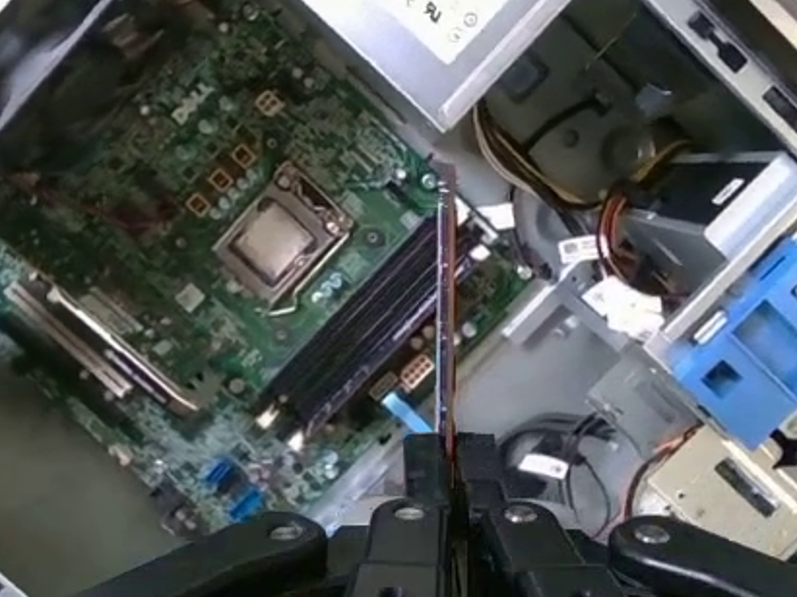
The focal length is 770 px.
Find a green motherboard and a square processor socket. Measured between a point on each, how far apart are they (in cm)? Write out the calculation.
Green motherboard: pixel (229, 206), depth ≈ 41.4 cm
Square processor socket: pixel (295, 225), depth ≈ 41.7 cm
Gap in the image plane ≈ 3.7 cm
Depth gap = 41.7 - 41.4 = 0.3 cm
Distance = sqrt(gap in the image plane^2 + depth gap^2) = sqrt(3.7^2 + 0.3^2) = 3.7 cm
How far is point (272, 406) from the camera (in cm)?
42.0
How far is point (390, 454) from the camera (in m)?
0.447
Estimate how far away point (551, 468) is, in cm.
40.9
